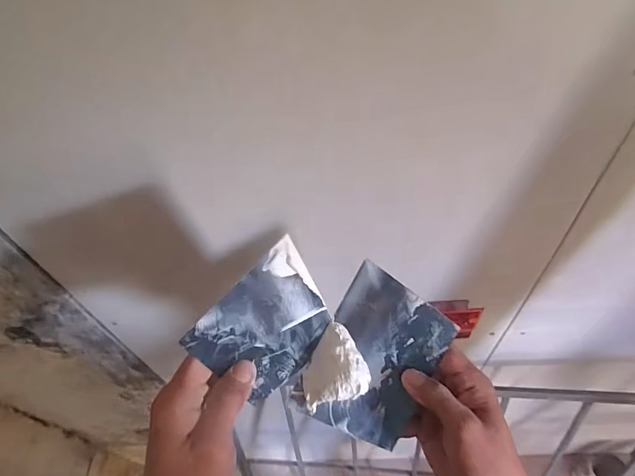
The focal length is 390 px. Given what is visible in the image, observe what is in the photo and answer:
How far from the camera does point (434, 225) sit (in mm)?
409

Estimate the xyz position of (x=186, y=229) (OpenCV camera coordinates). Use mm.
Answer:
(-141, -10, 417)

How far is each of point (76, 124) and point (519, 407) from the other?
1.01 meters

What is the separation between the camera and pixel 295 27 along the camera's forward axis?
20.37 inches

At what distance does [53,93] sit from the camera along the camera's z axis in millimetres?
402

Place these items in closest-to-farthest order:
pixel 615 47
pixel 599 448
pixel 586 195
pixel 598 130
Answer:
pixel 615 47 → pixel 598 130 → pixel 586 195 → pixel 599 448

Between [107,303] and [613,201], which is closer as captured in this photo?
[613,201]

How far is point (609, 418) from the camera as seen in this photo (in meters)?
1.09

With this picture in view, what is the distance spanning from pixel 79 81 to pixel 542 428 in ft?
4.22

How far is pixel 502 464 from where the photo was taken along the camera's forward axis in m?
0.29

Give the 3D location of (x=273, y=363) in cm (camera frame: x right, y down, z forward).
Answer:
(-3.7, 10.5, 32.3)

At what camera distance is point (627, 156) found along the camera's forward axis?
33.6 cm

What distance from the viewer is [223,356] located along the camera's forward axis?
11.16 inches

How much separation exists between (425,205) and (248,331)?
22.4cm

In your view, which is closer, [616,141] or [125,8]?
[616,141]

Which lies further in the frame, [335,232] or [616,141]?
[335,232]

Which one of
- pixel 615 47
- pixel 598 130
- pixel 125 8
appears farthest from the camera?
pixel 125 8

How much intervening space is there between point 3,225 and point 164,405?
298 millimetres

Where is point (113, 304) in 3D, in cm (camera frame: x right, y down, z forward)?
(-28.9, 9.4, 54.5)

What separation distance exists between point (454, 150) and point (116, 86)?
0.38 m

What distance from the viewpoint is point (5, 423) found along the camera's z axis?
842 millimetres

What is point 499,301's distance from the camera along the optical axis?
1.710 ft

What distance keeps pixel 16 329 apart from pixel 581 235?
760 millimetres
